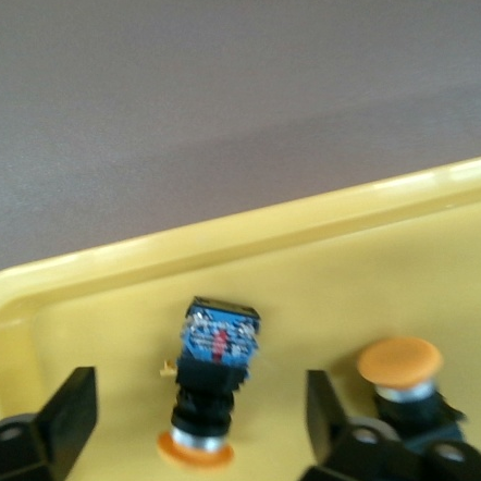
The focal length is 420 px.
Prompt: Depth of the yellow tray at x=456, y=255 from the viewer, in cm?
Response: The camera is 23 cm from the yellow tray at x=456, y=255.

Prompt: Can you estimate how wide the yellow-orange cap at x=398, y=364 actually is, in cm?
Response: Looks like 4 cm.

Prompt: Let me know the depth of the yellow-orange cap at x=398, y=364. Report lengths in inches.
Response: 8 in, roughly.

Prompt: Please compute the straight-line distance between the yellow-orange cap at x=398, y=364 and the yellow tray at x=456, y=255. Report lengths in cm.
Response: Approximately 7 cm.

